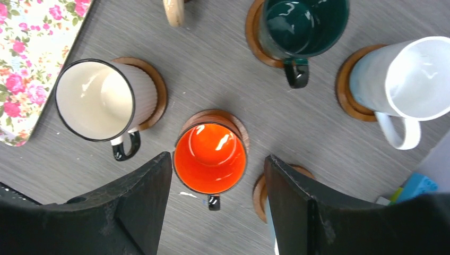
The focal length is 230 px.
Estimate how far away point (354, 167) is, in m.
0.364
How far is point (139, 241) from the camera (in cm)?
9.2
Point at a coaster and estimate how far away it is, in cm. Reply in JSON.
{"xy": [136, 62], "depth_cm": 32.8}
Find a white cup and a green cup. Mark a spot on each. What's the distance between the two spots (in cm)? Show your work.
White cup: at (106, 96), depth ≈ 29.2 cm
Green cup: at (302, 24), depth ≈ 30.8 cm
Difference across the image ≈ 27.5 cm
Depth difference = 30.8 - 29.2 = 1.6 cm
Total distance = √(difference across the image² + depth difference²) = √(27.5² + 1.6²) = 27.5 cm
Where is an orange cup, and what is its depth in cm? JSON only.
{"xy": [210, 154], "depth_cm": 35.0}
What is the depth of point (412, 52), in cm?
25.9
